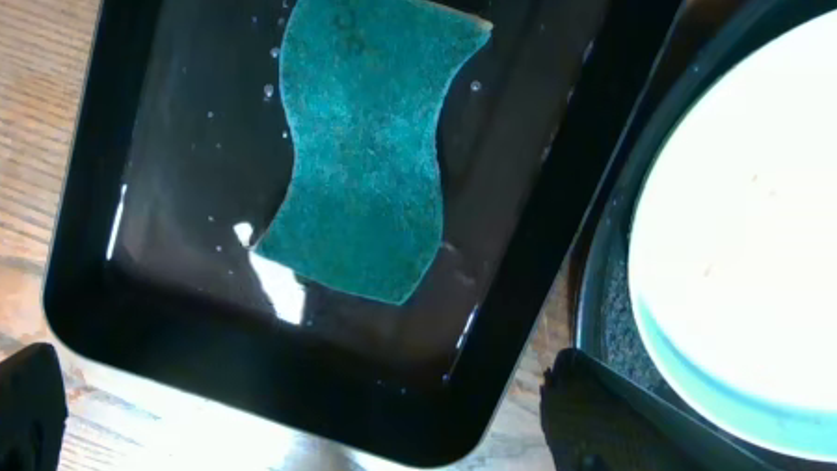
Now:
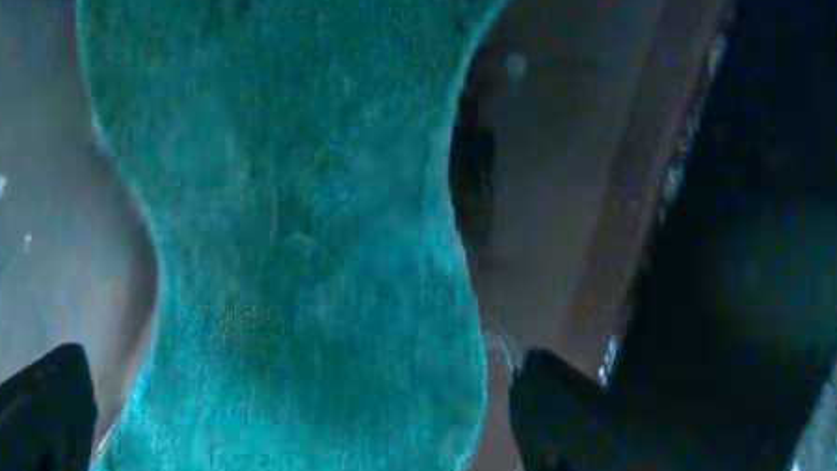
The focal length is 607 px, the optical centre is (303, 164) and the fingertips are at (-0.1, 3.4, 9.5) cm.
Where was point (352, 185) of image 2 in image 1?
[393, 131]
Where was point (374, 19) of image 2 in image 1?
[411, 62]
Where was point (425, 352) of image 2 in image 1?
[415, 212]
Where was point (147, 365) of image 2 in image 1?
[285, 205]
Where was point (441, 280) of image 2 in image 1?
[426, 181]
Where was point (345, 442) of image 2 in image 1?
[373, 249]
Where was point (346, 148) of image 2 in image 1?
[393, 114]
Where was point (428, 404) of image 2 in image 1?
[413, 237]
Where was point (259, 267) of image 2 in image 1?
[348, 161]
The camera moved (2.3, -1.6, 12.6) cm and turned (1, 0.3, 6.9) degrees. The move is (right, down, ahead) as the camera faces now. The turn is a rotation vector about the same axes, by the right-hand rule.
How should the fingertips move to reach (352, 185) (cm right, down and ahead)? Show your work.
In image 1: (393, 131)
Lens distortion: small
Without the rotation = (393, 131) rotated by (-1, -0.3, -6.9) degrees = (386, 131)
Shift in y = 131 - 185 = -54 px
Pixels from centre = 131 - 164 = -33 px
Depth = (focal length * move down - pixels from centre * move ahead) / shift = (607 * (-1.6) - (-33) * 12.6) / (-54) = (-971.2 - (-415.8)) / (-54) = -555.4 / (-54) = 10.3 cm
Right of the camera = (x - centre x) * depth / focal length = (352 - 303) * 10.3 / 607 = 0.8 cm
Down from the camera = (y - centre y) * depth / focal length = (185 - 164) * 10.3 / 607 = 0.4 cm
From the fingertips = (right, down, depth) - fingertips = (0.8, 0.4, 10.3) - (-0.1, 3.4, 9.5) = (0.9, -3.0, 0.8) cm
Between the fingers? no
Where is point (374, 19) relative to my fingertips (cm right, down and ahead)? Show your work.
In image 1: (411, 62)
Lens distortion: too large to triangulate
Depth by eye: about 8.8 cm
Right of the camera = (x - centre x) * depth / focal length = (374 - 303) * 8.8 / 607 = 1.0 cm
Down from the camera = (y - centre y) * depth / focal length = (19 - 164) * 8.8 / 607 = -2.1 cm
From the fingertips = (right, down, depth) - fingertips = (1.0, -2.1, 8.8) - (-0.1, 3.4, 9.5) = (1.1, -5.5, -0.7) cm
Between the fingers? no
